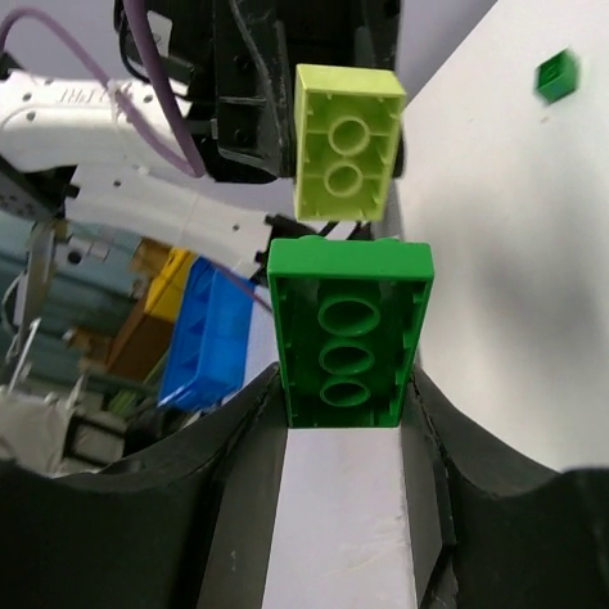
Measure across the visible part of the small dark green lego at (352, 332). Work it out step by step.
Real span ≈ 3.1 cm
Edge pixels: (276, 332), (419, 332)
Span in pixels = 419 - 276 = 143 px
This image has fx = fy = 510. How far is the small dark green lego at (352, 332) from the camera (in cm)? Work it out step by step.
Distance from the camera = focal length × real span / span in pixels = 510 × 3.1 / 143 = 11.1 cm
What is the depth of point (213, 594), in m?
0.075
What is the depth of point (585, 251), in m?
0.394
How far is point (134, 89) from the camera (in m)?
0.366
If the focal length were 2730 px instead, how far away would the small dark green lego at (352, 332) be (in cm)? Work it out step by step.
Distance from the camera = focal length × real span / span in pixels = 2730 × 3.1 / 143 = 59.2 cm
